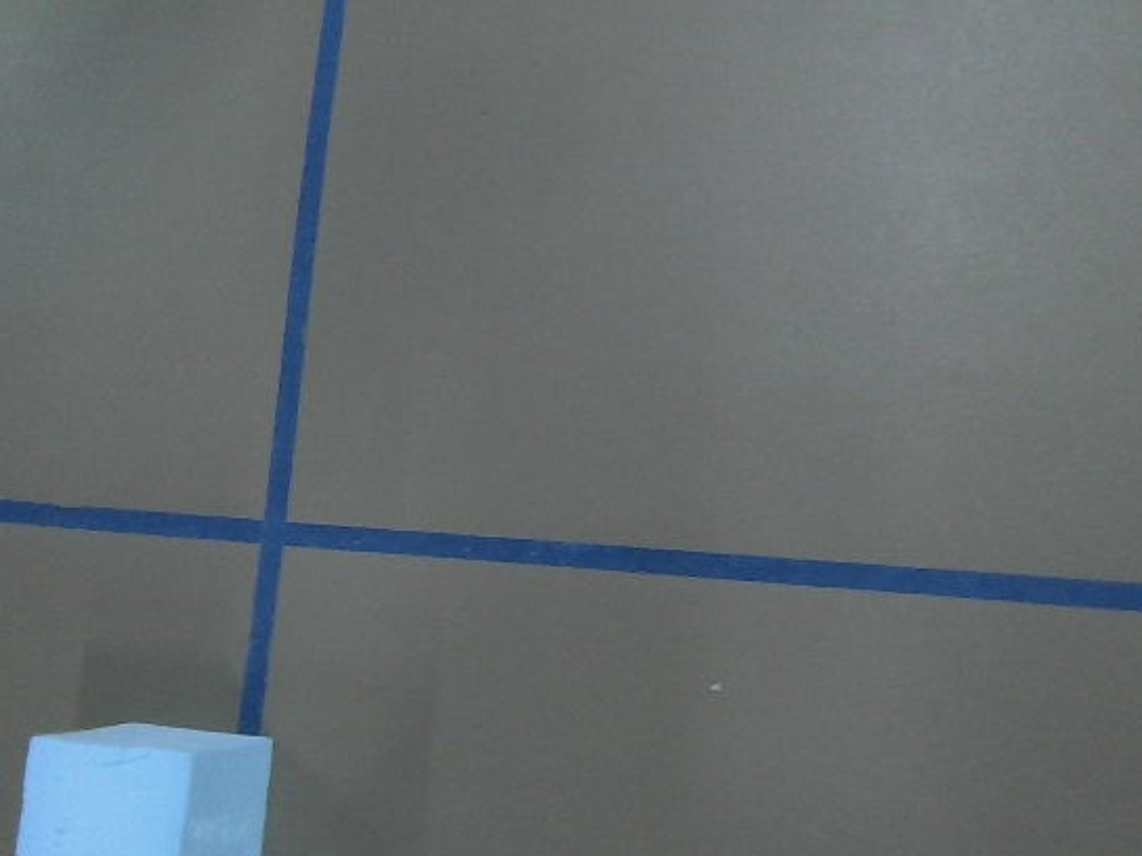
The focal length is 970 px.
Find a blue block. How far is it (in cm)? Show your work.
Location: (139, 840)
Edge pixels: (21, 816), (261, 843)
Size in pixels = sqrt((261 - 21)**2 + (843 - 816)**2) = 242 px
Actual size ~ 8.2 cm
Distance = focal length * actual size / size in pixels = 970 * 8.2 / 242 = 32.9 cm
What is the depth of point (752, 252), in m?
0.381
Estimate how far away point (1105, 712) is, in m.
0.336
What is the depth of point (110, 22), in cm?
44.2
